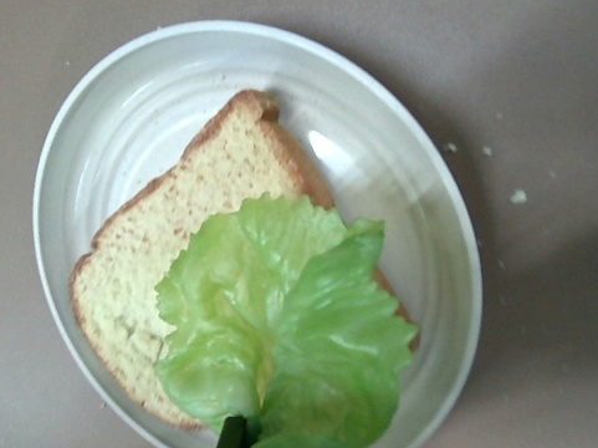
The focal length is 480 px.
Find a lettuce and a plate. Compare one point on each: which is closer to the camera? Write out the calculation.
Lettuce: at (290, 341), depth ~ 14.8 cm
Plate: at (123, 126), depth ~ 20.3 cm
Comparison: 14.8 < 20.3
Answer: lettuce
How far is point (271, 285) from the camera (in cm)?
15.5
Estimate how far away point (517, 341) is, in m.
0.19
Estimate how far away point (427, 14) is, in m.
0.16
